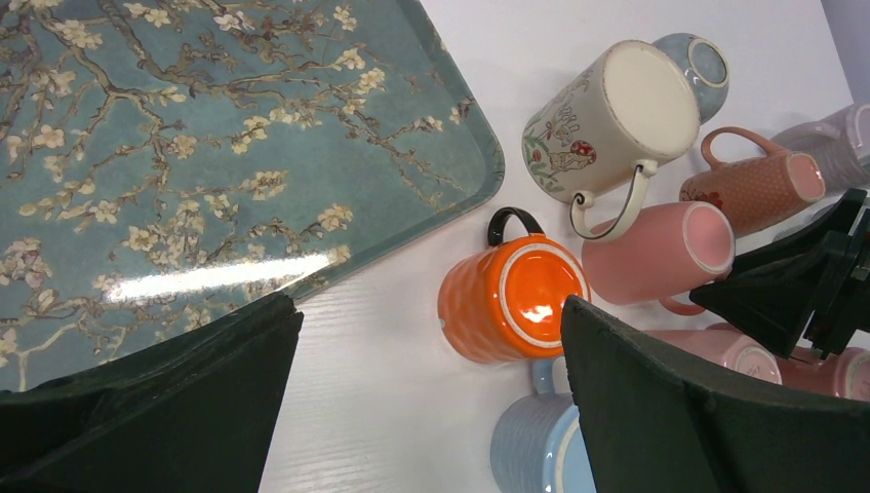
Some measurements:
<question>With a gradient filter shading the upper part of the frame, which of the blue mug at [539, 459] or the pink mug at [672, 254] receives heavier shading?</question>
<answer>The pink mug</answer>
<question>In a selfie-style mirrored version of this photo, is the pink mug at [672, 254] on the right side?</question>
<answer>No</answer>
